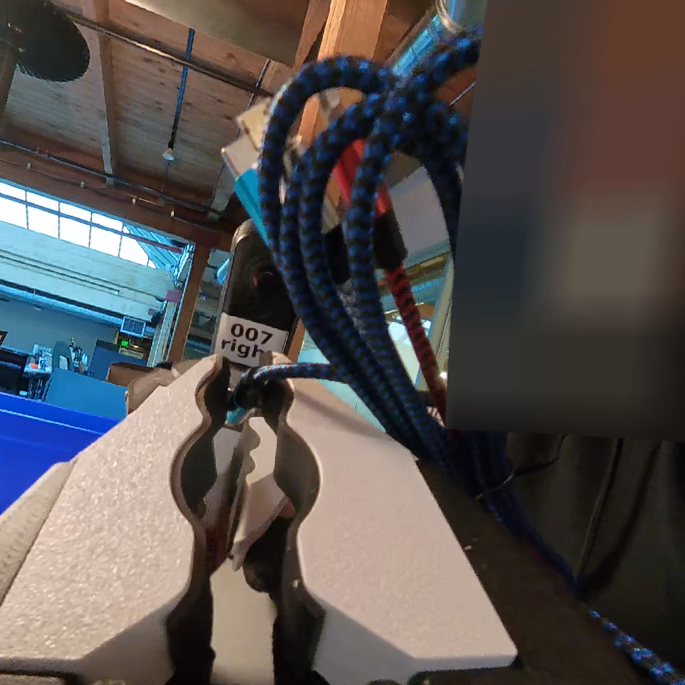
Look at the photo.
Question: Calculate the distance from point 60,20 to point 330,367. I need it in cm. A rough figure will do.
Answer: 171 centimeters

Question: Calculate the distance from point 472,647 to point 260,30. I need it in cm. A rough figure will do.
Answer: 249 centimeters

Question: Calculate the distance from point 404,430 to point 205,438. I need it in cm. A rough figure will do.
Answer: 4 centimeters

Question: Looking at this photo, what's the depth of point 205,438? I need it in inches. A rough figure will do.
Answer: 4 inches

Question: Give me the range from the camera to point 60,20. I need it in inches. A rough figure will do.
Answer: 55 inches

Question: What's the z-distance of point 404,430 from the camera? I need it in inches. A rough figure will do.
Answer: 4 inches

